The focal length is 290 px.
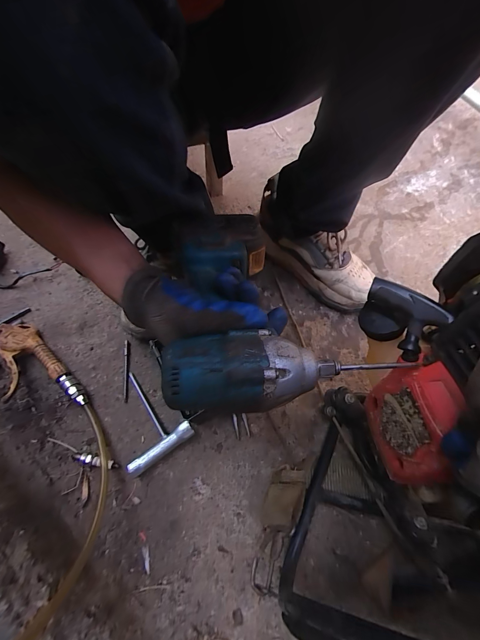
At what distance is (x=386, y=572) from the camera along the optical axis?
0.307m

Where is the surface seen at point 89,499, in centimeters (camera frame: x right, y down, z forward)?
(-18.8, 22.4, 35.8)

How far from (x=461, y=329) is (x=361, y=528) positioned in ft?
0.916

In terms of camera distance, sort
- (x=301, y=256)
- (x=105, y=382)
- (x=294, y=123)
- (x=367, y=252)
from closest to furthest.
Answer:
(x=105, y=382) → (x=301, y=256) → (x=367, y=252) → (x=294, y=123)

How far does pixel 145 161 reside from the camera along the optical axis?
221mm

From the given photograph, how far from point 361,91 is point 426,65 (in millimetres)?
65

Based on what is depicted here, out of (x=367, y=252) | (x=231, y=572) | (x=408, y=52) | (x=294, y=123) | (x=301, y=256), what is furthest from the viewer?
(x=294, y=123)

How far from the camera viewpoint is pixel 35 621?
22.7cm

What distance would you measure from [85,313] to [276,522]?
0.433 metres

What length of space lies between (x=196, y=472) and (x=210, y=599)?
0.126 meters

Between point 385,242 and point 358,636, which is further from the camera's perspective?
point 385,242

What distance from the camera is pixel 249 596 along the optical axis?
12.43 inches

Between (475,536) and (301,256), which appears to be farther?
(301,256)

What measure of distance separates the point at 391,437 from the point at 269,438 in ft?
0.569

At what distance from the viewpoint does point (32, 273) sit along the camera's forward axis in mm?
527

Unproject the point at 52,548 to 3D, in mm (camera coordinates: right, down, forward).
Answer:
(-186, 226, 284)

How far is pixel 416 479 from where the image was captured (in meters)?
0.252

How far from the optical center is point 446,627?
12.14 inches

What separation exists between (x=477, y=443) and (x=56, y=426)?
476 millimetres

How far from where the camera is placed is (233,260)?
1.068 feet

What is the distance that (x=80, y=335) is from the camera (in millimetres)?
482

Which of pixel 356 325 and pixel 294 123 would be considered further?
pixel 294 123

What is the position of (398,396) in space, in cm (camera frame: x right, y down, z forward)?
(14.7, 7.1, 26.6)
